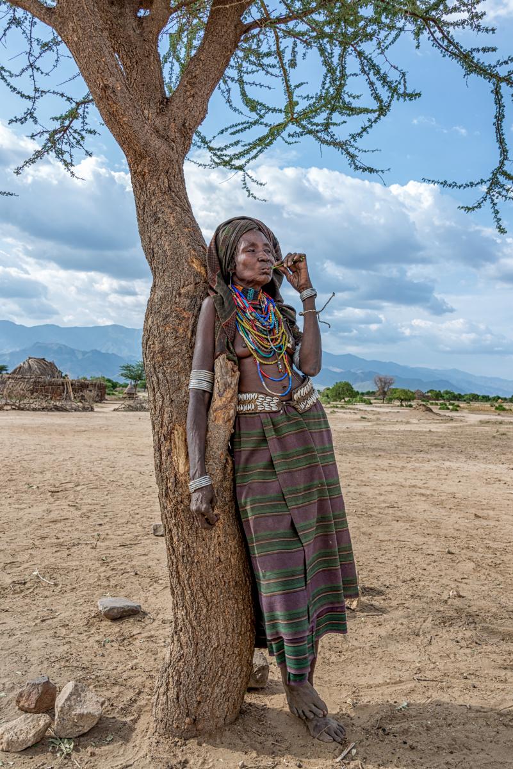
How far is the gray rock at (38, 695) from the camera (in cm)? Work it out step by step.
Edge pixels: (16, 695), (56, 695)
Actual size ~ 20.8 cm
Size in the image = 56 - 16 = 40 px
Focal length ~ 540 px
Depth = focal length * actual size / size in the image = 540 * 20.8 / 40 = 280.8 cm
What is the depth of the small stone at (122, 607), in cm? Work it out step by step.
Edge pixels: (98, 608), (141, 609)
Actual size ~ 31.4 cm
Size in the image = sqrt((141 - 98)**2 + (609 - 608)**2) = 43 px
Depth = focal length * actual size / size in the image = 540 * 31.4 / 43 = 394.3 cm
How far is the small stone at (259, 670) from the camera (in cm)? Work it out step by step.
Edge pixels: (257, 649), (250, 691)
Actual size ~ 24.2 cm
Size in the image = sqrt((257 - 250)**2 + (691 - 649)**2) = 43 px
Depth = focal length * actual size / size in the image = 540 * 24.2 / 43 = 303.9 cm
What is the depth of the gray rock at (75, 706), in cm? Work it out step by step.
Edge pixels: (73, 681), (73, 738)
Actual size ~ 27.8 cm
Size in the image = 738 - 681 = 57 px
Depth = focal length * actual size / size in the image = 540 * 27.8 / 57 = 263.4 cm
